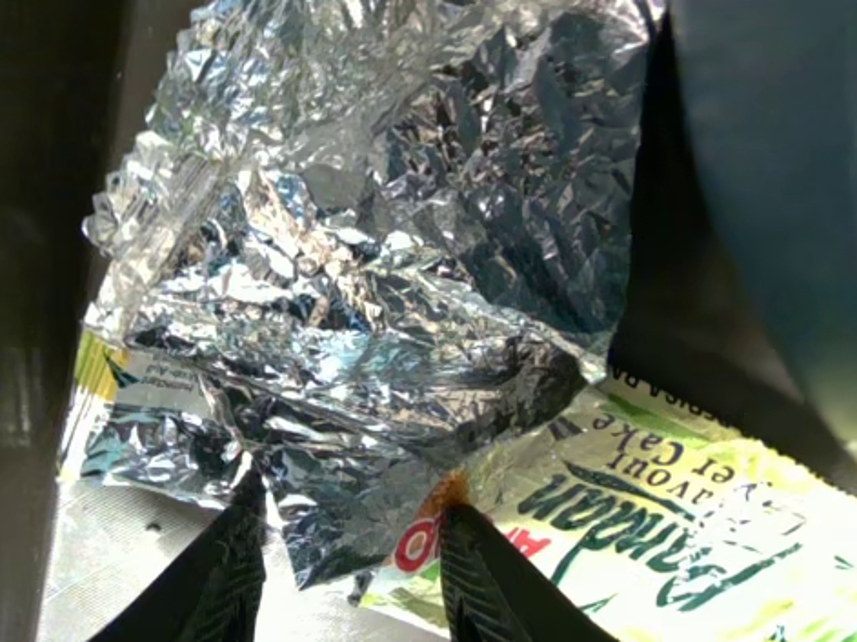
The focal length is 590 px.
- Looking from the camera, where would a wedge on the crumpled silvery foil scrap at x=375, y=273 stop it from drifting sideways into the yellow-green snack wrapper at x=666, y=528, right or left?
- Right
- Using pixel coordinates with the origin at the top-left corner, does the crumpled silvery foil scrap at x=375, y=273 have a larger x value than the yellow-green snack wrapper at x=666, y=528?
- No
